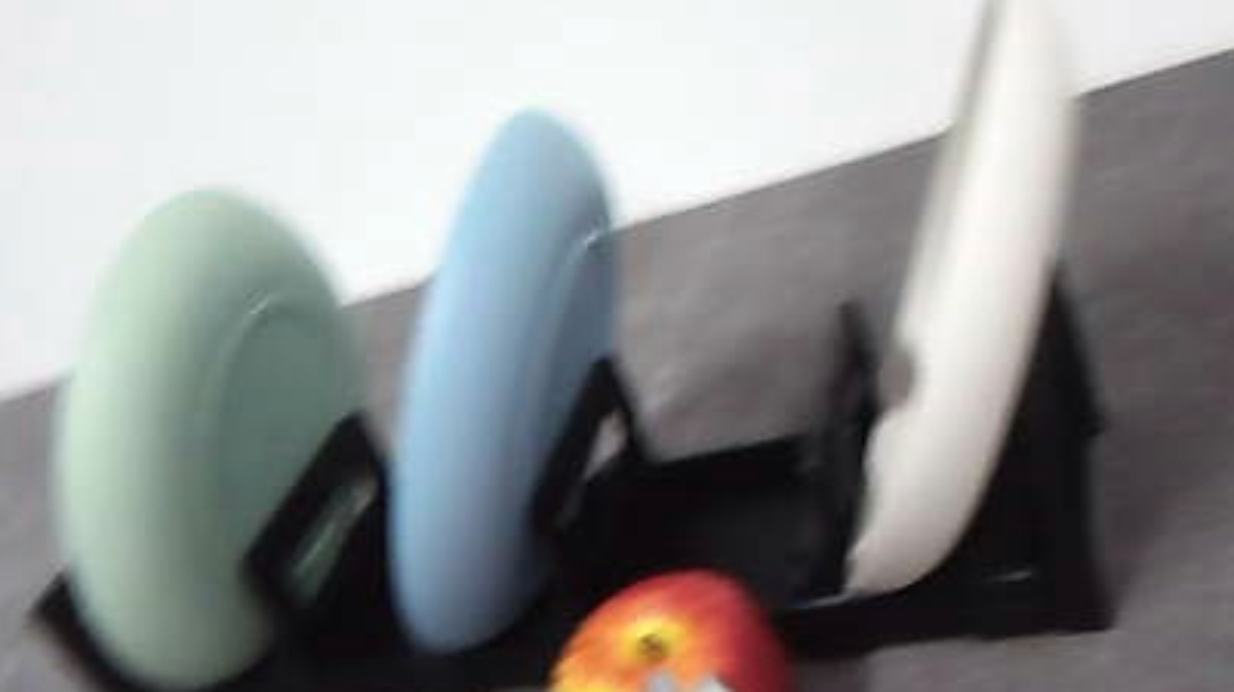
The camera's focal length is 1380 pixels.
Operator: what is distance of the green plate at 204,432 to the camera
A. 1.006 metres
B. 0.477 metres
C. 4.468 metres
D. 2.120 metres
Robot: B. 0.477 metres
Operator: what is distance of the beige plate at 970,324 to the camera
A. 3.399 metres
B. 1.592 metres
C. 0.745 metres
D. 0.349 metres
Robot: D. 0.349 metres
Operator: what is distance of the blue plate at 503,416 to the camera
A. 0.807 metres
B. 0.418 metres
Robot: B. 0.418 metres
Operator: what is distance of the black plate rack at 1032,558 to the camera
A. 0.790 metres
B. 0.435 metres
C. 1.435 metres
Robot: B. 0.435 metres
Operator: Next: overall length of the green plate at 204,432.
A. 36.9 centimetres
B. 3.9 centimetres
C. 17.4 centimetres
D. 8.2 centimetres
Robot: C. 17.4 centimetres
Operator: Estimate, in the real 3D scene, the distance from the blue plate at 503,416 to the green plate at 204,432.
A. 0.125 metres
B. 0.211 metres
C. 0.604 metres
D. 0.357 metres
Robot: A. 0.125 metres
